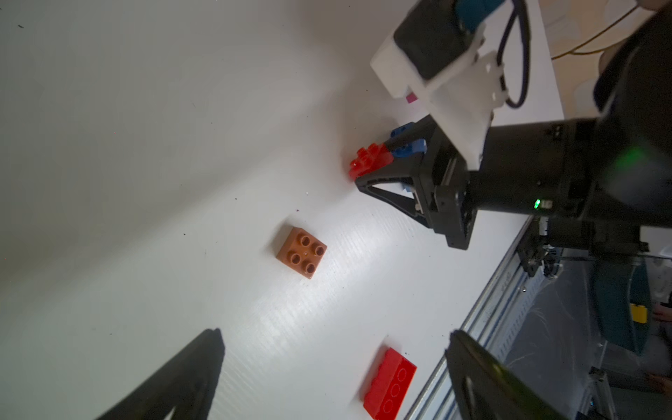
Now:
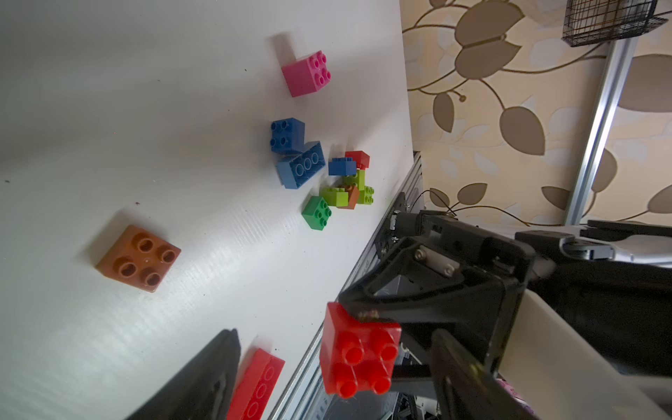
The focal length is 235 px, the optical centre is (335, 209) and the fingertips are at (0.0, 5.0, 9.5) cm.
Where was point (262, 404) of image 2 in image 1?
[396, 403]
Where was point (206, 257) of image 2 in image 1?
[343, 255]
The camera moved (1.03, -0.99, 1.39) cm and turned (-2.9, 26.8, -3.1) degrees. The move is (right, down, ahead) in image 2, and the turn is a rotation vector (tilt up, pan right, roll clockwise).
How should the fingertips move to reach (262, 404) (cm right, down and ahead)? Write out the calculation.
Match in image 1: (396, 403)
Lens distortion: small
Without the rotation = (396, 403) rotated by (2.9, -26.8, 3.1) degrees = (274, 384)
Shift in y = 384 - 404 = -20 px
Pixels from centre = 384 - 209 = 175 px
Depth = (focal length * move down - pixels from centre * move ahead) / shift = (235 * (-0.99) - 175 * 1.39) / (-20) = (-232.65 - 243.25) / (-20) = -475.9 / (-20) = 23.8 cm
Right of the camera ≈ -7.4 cm
Down from the camera ≈ 18.6 cm
Offset = (right, down, depth) - fingertips = (-7.4, 18.6, 23.8) - (0.0, 5.0, 9.5) = (-7.4, 13.6, 14.3) cm
Between the fingers? no
